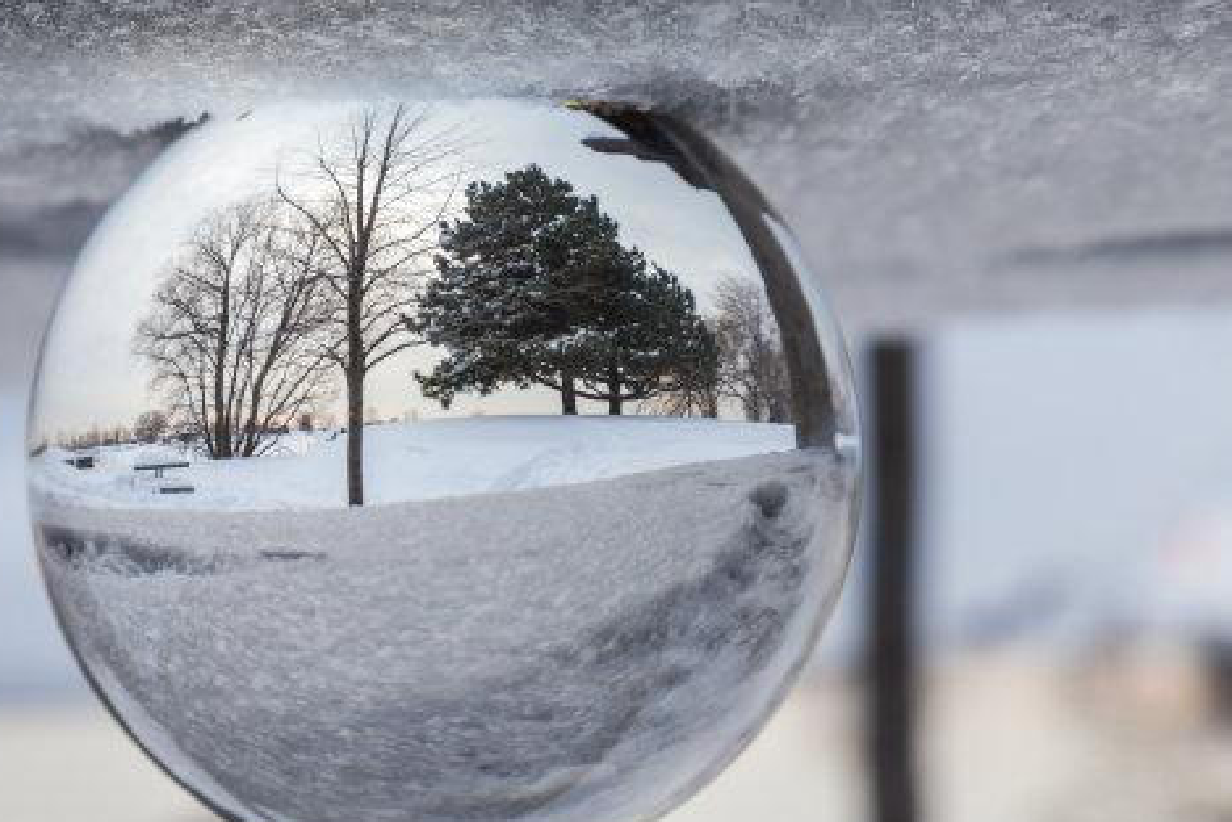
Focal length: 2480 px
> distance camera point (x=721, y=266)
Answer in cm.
24.5 centimetres.
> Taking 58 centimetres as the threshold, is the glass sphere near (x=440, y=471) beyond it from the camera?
No.
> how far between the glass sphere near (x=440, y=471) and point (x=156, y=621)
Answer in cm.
3.3 centimetres.
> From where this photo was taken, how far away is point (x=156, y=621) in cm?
24.4 centimetres.
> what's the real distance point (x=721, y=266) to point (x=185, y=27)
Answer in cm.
5.7 centimetres.
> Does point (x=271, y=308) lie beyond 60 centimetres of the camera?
No.
